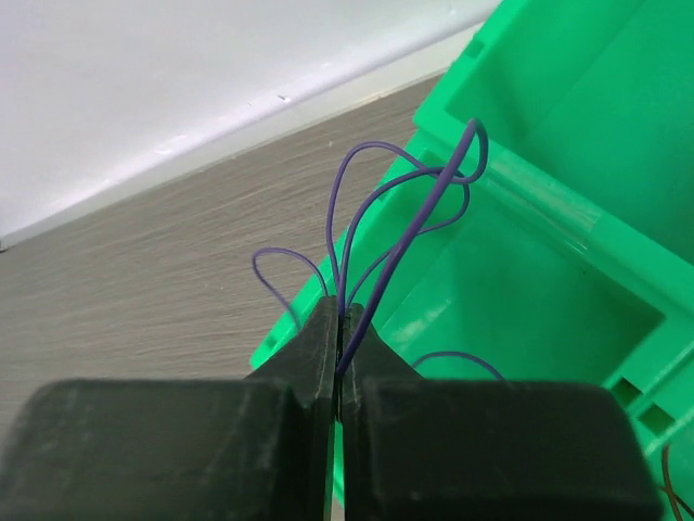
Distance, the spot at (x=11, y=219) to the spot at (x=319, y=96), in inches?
Best guess: 21.3 in.

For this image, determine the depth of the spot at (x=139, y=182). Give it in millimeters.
452 mm.

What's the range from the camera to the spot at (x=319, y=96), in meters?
Roughly 0.323 m.

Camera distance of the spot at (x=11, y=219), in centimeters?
Around 60.1 cm.

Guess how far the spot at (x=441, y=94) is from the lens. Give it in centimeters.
Looks like 16.4 cm.

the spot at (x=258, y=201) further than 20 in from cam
no

